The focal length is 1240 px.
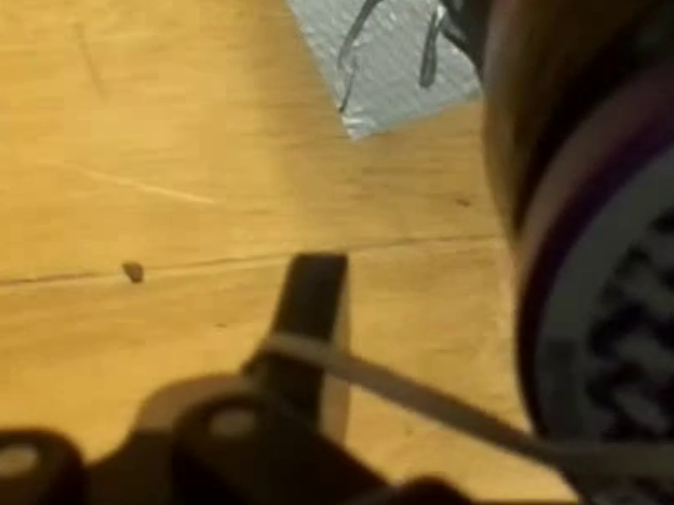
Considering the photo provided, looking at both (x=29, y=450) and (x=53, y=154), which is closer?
(x=29, y=450)

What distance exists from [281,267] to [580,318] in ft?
0.584

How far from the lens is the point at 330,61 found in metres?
0.243

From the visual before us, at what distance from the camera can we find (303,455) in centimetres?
10.9

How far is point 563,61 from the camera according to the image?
11.6 cm

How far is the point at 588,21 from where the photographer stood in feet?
0.377

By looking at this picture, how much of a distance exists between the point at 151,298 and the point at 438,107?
3.42 inches

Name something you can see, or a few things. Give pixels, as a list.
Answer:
- thin pale elastic (416, 399)

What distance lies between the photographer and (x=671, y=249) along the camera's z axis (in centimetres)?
10.1

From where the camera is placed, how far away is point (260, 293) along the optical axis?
287 mm

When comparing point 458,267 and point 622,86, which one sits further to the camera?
point 458,267

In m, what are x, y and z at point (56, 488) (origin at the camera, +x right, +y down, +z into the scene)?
(-0.023, 0.019, 0.107)

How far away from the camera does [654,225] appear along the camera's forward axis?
0.327 ft

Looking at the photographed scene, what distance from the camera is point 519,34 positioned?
0.129 m

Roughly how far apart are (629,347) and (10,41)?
0.177m

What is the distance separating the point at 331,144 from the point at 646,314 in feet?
0.518

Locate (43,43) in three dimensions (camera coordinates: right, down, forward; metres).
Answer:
(-0.058, -0.042, 0.251)
